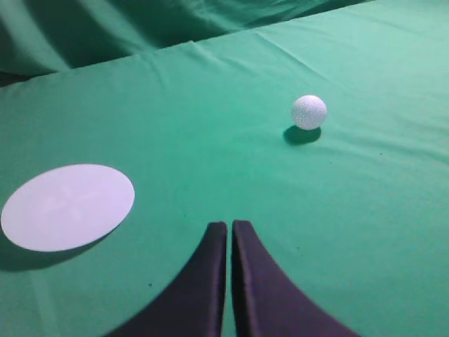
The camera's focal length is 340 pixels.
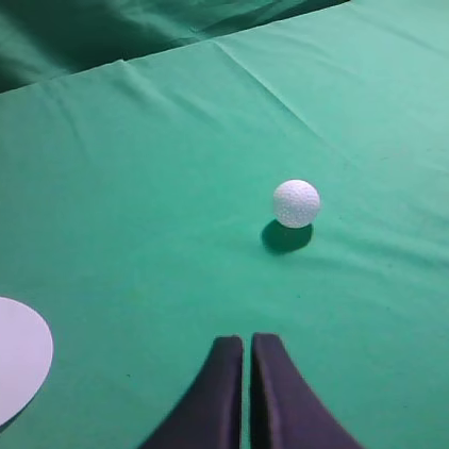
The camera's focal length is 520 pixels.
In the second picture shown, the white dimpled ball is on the right.
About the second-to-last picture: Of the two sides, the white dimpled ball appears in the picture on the right.
